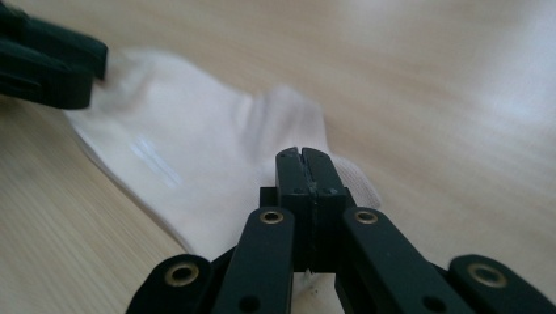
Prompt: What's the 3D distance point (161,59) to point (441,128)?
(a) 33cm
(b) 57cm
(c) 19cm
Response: (c)

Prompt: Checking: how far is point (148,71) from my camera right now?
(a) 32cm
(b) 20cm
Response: (b)

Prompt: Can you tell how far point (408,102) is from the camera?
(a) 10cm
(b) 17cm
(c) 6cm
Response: (b)

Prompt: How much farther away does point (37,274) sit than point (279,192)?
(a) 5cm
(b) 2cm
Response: (a)

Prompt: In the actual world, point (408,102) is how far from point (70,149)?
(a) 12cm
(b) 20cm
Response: (b)

